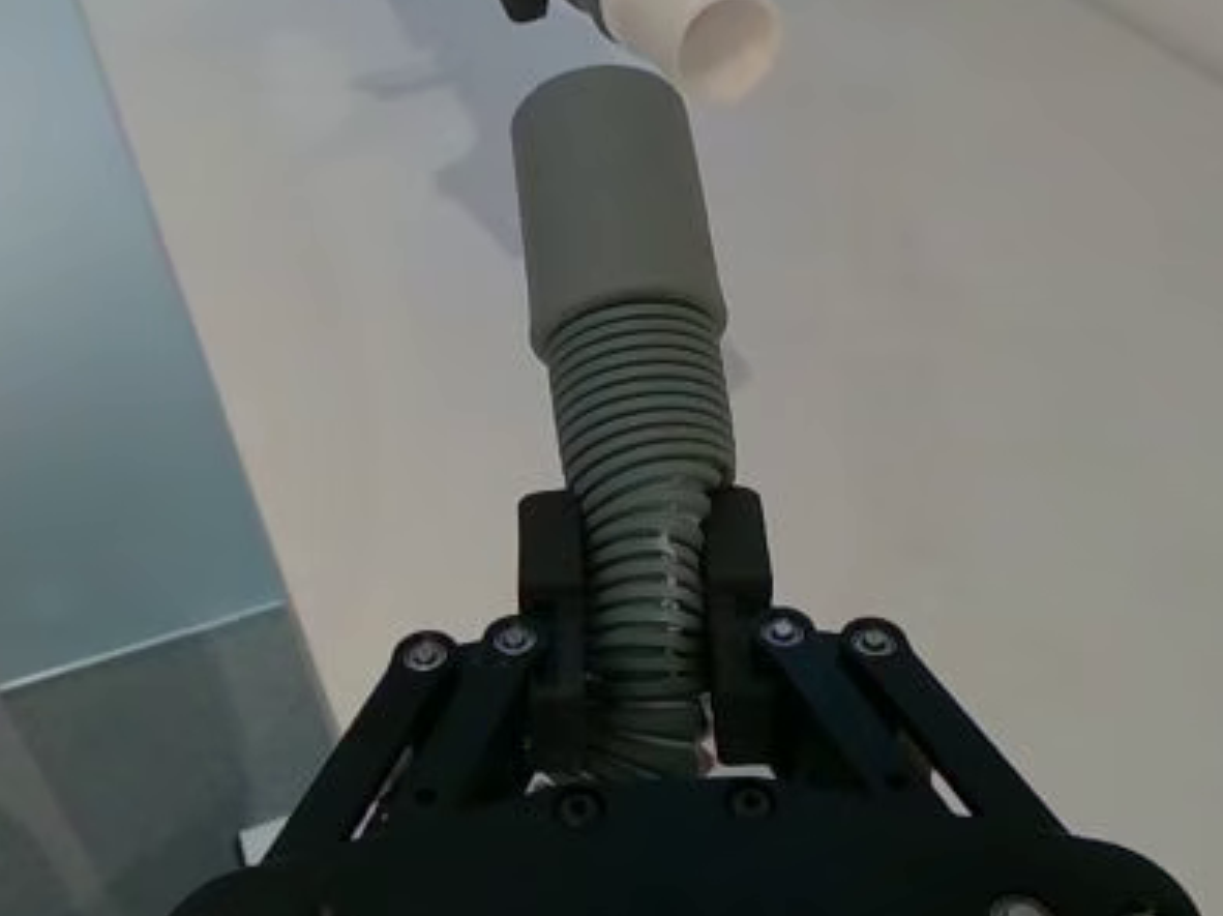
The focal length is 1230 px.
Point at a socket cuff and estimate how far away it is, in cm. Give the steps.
Pixel: (613, 197)
Opposite edges: (523, 220), (700, 189)
Size in pixels = sqrt((700 - 523)^2 + (220 - 189)^2) = 180 px
True size ≈ 2.8 cm
Depth = focal length * true size / size in pixels = 1230 * 2.8 / 180 = 19.1 cm
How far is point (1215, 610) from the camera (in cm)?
34.4
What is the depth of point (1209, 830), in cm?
28.8
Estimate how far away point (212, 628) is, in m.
1.314
